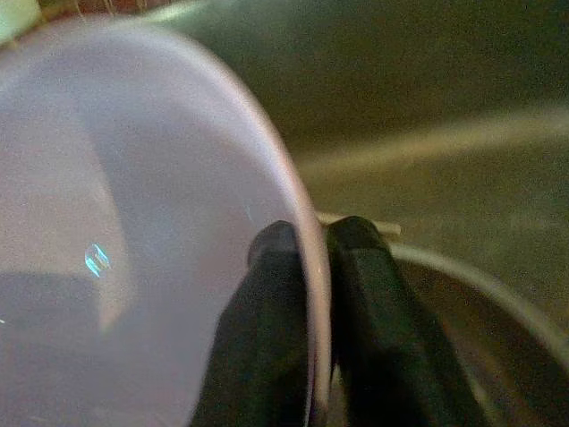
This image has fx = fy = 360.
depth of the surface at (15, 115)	12 cm
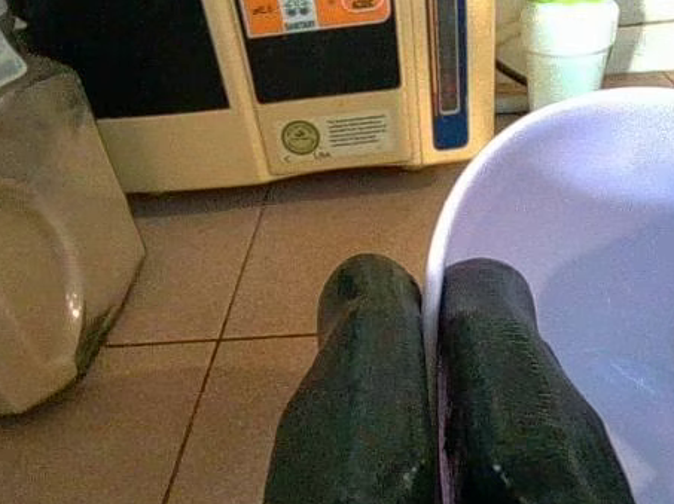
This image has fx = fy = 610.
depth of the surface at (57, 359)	23 cm
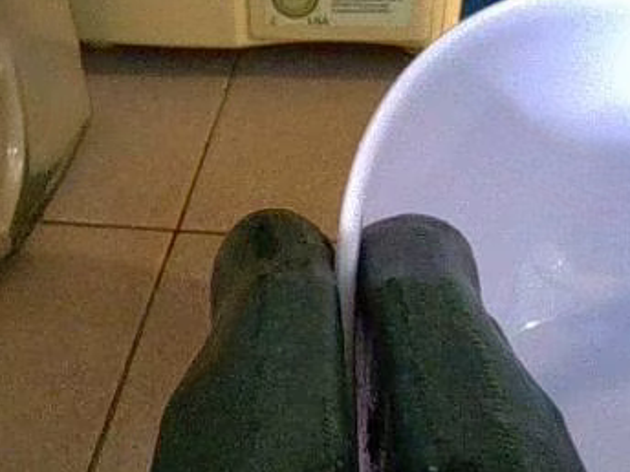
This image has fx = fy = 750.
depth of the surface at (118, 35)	31 cm
